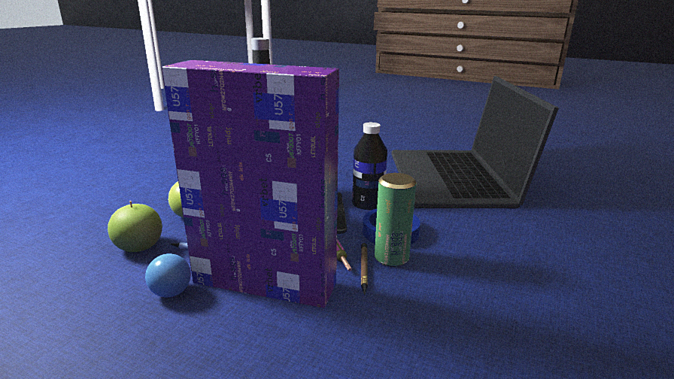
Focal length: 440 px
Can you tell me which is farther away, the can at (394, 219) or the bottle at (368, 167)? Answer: The bottle sits farther back.
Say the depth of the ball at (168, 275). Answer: Maybe 563 mm.
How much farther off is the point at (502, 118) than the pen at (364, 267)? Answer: 321 mm farther.
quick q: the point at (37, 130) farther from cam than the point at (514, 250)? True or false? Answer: true
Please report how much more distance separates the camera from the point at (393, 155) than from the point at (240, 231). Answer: 528 mm farther.
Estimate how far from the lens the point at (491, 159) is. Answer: Its depth is about 993 mm.
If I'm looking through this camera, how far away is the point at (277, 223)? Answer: It's 542 mm away.
